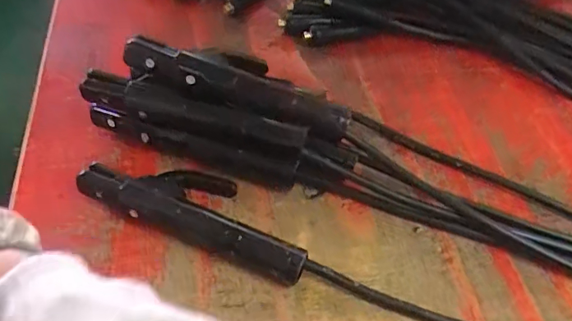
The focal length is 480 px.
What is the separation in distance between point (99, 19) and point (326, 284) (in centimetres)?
72.8

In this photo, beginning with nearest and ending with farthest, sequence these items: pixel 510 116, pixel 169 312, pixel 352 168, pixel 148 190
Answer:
pixel 169 312, pixel 148 190, pixel 352 168, pixel 510 116

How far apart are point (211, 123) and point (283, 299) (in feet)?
0.501

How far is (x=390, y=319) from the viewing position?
35.9 centimetres

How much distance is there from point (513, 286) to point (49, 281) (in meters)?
0.344

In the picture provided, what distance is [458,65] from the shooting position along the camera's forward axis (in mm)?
525

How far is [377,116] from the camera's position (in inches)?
19.58

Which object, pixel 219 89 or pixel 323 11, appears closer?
pixel 219 89

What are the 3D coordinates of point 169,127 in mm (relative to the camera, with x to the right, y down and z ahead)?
(-100, -28, 415)

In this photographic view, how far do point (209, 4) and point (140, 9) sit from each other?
0.199 m

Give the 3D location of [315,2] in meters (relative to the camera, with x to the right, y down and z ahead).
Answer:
(0.033, -0.175, 0.533)

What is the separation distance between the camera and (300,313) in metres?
0.359

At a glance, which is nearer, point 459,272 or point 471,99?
point 459,272

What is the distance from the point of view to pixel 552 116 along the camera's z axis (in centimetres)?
49.8

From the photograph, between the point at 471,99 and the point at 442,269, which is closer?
the point at 442,269

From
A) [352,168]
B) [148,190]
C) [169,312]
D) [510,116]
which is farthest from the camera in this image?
[510,116]

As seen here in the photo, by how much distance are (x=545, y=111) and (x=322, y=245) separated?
294 millimetres

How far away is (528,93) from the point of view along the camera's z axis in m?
0.515

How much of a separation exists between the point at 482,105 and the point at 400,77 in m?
0.090

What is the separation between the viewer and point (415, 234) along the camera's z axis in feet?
1.332

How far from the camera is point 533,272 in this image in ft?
1.290

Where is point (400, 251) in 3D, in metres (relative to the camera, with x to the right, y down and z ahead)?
(0.095, 0.076, 0.395)

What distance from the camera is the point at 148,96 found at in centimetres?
40.0
